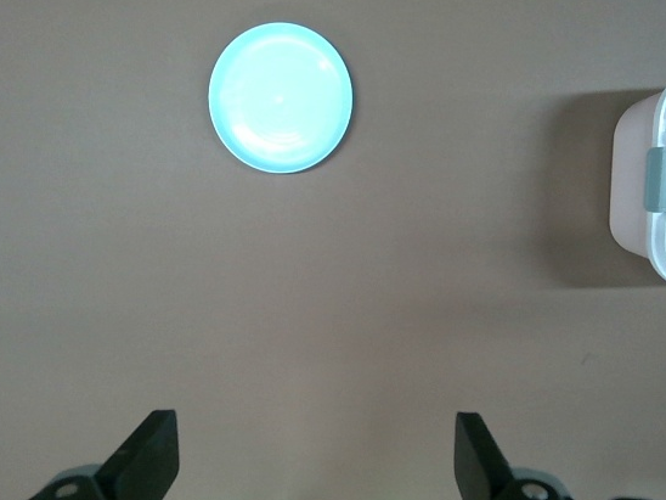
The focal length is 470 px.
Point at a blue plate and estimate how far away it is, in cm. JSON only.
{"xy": [281, 85], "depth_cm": 60.5}
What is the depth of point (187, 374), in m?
0.69
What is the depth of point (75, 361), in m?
0.69
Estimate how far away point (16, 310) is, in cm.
67.8
